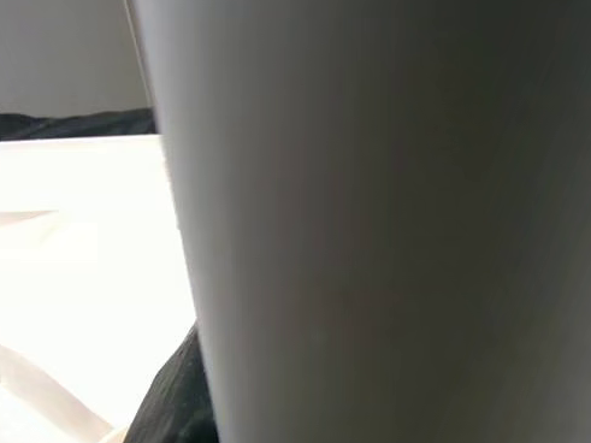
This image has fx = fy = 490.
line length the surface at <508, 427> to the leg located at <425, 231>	3 cm.
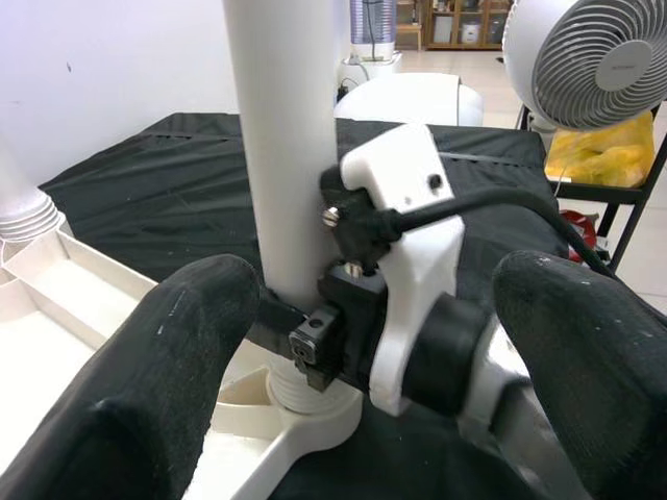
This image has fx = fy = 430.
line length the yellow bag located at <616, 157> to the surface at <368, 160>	91 cm.
